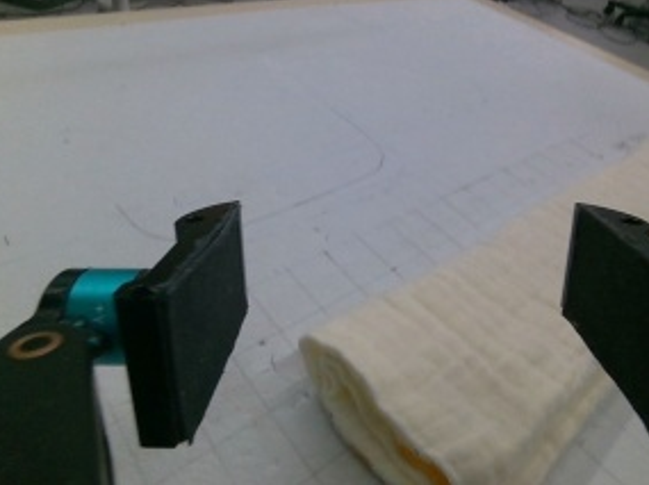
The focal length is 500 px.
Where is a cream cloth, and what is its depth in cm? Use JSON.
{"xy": [463, 383], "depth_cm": 15.2}
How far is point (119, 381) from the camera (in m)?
0.16
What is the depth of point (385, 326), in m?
0.16
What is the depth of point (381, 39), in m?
0.43
